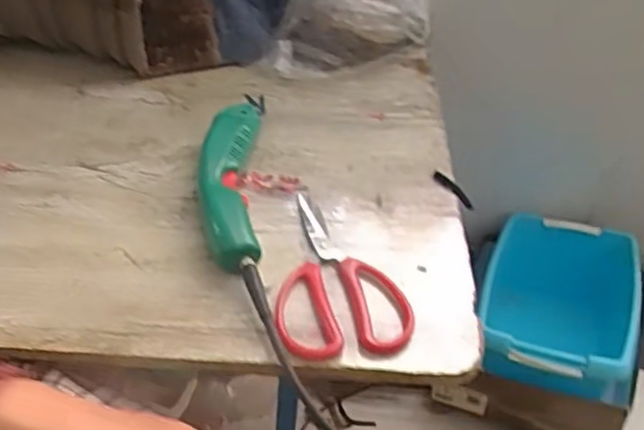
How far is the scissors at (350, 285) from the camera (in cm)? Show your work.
Opposite edges: (295, 204), (414, 323)
True size parallel to the image plane ≈ 14.2 cm
Size in pixels = √((414 - 295)² + (323 - 204)²) = 168 px
Focal length ≈ 650 px
Depth = focal length × true size / size in pixels = 650 × 14.2 / 168 = 54.9 cm
